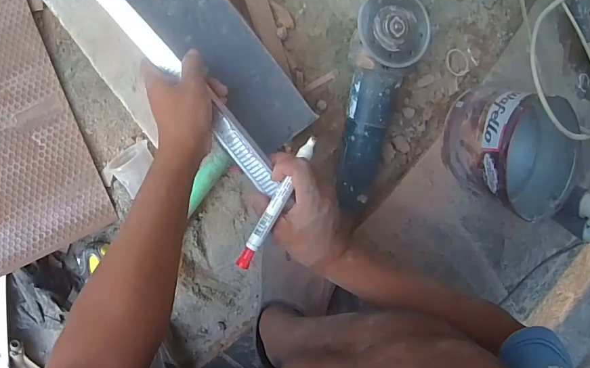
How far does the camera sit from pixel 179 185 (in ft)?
1.235

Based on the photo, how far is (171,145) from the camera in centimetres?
37.8

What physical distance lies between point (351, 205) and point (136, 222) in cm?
30.9

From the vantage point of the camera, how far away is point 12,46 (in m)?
0.484

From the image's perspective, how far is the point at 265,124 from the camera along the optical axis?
19.94 inches

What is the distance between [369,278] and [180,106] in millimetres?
261

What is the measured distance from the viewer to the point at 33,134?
50.8 centimetres

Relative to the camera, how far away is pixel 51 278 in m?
0.554

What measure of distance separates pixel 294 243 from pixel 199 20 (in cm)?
28.6

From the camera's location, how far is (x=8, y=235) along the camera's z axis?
0.496m

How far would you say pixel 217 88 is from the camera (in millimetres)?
434

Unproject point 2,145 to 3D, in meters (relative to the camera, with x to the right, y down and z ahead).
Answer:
(-0.412, -0.056, 0.486)

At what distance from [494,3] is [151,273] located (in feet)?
2.113

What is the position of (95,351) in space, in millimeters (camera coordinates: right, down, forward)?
(-149, 134, 281)

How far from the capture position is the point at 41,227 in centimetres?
52.2

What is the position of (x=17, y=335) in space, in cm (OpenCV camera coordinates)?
(-47.4, 28.3, 58.6)
